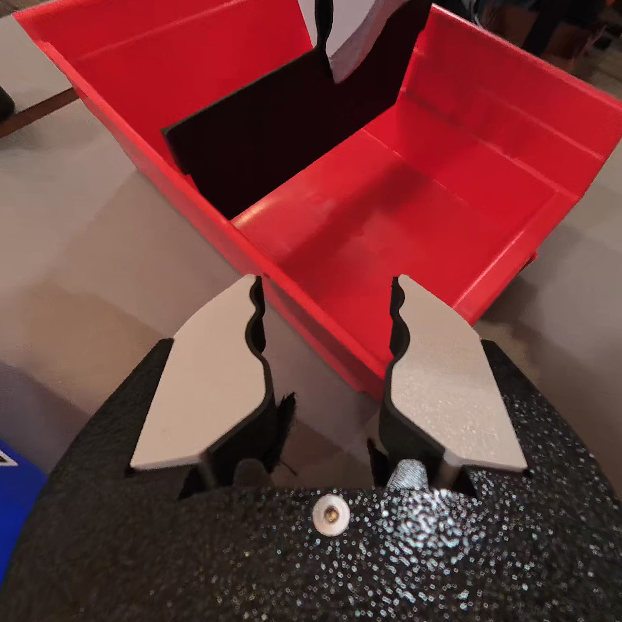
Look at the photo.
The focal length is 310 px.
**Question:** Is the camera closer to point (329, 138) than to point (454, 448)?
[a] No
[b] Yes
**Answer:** a

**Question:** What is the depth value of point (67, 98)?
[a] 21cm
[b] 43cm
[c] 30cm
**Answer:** c

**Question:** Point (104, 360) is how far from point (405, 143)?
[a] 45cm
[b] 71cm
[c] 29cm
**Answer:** c

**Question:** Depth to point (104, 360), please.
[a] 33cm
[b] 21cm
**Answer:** b

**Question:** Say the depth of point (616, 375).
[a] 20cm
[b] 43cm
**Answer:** a

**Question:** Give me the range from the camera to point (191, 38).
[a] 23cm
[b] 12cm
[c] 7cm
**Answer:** a

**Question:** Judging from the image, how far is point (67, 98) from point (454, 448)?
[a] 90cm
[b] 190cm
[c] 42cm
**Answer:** c

